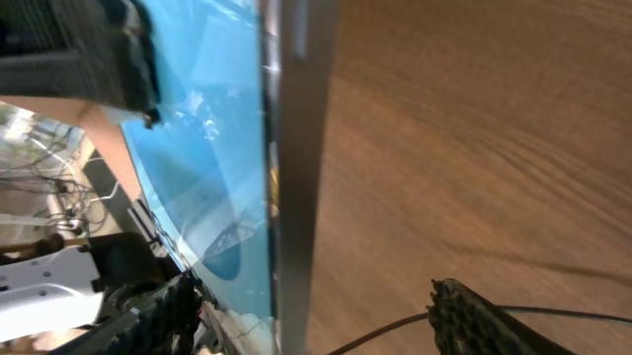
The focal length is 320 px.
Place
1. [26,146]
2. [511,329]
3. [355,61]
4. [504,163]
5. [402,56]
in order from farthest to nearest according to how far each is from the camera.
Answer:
[26,146]
[355,61]
[402,56]
[504,163]
[511,329]

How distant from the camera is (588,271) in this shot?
0.918ft

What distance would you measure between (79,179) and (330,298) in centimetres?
247.1

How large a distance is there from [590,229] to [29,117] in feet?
9.00

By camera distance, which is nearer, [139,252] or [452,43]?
[139,252]

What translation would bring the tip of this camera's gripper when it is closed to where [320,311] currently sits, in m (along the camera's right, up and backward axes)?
(0.009, -0.126, -0.287)

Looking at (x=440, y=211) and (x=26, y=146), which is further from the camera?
(x=26, y=146)

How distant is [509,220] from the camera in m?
0.32

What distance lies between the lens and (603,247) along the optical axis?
0.28 metres

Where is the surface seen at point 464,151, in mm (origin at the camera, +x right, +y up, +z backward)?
(165, 28, -349)

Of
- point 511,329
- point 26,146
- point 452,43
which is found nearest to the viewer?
point 511,329

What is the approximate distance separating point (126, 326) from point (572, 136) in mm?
383

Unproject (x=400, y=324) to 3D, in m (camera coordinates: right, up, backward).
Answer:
(0.093, -0.158, -0.339)

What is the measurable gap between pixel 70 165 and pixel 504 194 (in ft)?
9.00

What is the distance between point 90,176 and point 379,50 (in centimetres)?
236.4

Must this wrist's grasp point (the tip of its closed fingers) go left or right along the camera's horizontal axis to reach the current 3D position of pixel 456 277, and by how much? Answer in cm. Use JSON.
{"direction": "right", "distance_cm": 14.7}

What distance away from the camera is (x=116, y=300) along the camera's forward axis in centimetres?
31.8

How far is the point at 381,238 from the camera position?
0.37 metres

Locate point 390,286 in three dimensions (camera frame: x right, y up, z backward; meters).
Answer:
(0.085, -0.121, -0.353)

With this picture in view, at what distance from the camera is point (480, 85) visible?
35.7 centimetres

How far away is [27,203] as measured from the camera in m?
2.18

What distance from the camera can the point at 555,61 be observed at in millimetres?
328

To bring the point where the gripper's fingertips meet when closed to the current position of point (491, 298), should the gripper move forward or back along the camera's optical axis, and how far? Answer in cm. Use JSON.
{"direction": "forward", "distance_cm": 21.3}

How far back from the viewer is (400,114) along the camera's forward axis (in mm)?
392

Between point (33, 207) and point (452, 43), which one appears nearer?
point (452, 43)

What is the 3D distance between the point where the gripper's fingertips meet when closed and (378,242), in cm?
28.7

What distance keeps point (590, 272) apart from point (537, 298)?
4.8 centimetres
